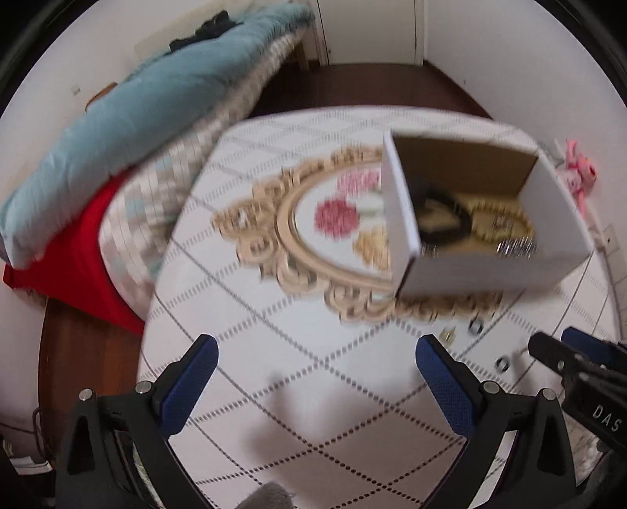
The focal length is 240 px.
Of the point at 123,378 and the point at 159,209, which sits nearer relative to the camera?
the point at 159,209

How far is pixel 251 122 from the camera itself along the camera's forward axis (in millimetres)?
347

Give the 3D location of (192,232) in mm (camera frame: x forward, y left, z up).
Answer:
(248, 141, 38)

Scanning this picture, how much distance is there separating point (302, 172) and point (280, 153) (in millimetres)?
55

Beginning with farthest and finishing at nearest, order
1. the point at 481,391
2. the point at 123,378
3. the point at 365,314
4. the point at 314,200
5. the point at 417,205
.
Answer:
1. the point at 123,378
2. the point at 314,200
3. the point at 417,205
4. the point at 365,314
5. the point at 481,391

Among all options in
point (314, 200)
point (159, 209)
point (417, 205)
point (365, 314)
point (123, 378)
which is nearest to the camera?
point (365, 314)

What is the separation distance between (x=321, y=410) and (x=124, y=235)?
0.32 metres

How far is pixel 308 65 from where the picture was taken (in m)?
1.56

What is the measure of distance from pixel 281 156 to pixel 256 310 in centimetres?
20.0

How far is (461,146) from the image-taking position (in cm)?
16.8

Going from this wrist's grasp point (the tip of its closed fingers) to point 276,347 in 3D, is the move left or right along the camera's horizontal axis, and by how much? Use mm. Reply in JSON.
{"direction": "left", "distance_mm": 30}

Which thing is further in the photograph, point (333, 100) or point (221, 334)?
point (333, 100)

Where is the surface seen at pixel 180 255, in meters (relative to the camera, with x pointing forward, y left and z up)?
(0.235, 0.148, 0.011)

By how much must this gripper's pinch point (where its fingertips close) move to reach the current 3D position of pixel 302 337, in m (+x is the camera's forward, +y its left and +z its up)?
(0.050, 0.009, -0.020)

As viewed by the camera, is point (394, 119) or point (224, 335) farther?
point (394, 119)

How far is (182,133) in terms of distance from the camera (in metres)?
0.34

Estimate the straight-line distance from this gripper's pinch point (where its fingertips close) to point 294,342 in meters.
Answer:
0.06

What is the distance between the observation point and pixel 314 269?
0.673ft

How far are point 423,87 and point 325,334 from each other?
5.959 ft

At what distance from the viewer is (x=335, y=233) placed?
219 mm

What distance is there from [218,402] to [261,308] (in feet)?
0.30

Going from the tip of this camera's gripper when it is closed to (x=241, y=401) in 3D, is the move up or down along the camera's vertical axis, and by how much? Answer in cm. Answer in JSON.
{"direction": "down", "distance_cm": 7.2}

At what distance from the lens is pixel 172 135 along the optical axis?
324 mm

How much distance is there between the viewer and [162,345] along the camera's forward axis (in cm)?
19.1

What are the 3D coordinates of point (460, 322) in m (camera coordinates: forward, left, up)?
(0.164, -0.117, -0.045)

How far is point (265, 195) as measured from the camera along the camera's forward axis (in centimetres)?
25.4

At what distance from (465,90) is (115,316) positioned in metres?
1.97
